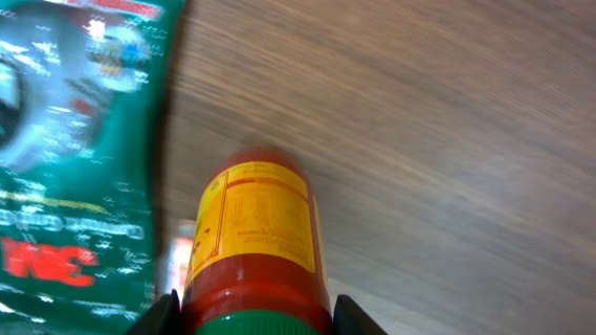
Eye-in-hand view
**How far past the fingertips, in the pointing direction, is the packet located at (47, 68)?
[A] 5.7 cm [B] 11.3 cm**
[B] 11.3 cm

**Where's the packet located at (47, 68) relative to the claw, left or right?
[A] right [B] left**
[B] left

